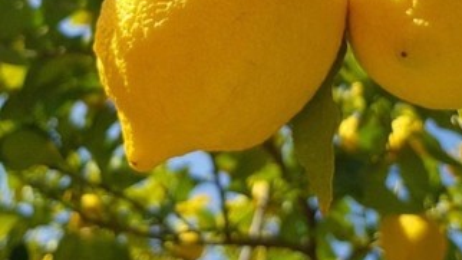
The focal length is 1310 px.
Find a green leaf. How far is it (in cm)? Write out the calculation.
Pixel: (319, 138)
Edge pixels: (322, 211), (343, 46)
Size in the image = √((343 - 322)² + (211 - 46)²) = 166 px
Actual size ≈ 4.9 cm
Depth = focal length · actual size / size in the image = 1310 · 4.9 / 166 = 38.7 cm
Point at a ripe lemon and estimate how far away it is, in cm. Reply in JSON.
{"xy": [215, 40], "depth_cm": 35.6}
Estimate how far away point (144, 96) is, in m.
0.363
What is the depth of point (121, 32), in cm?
36.7
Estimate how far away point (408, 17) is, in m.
0.361
